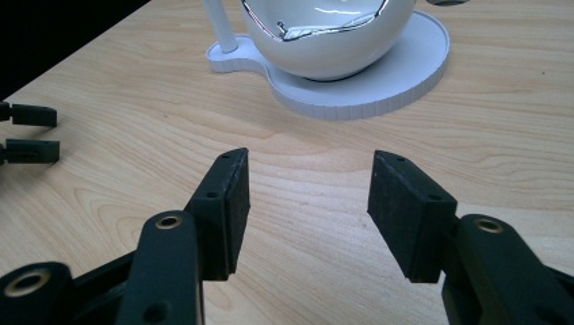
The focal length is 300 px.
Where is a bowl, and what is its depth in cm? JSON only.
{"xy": [325, 41], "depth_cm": 19.9}
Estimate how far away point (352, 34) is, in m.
0.196
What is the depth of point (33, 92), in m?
0.439
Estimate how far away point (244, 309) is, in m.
0.166
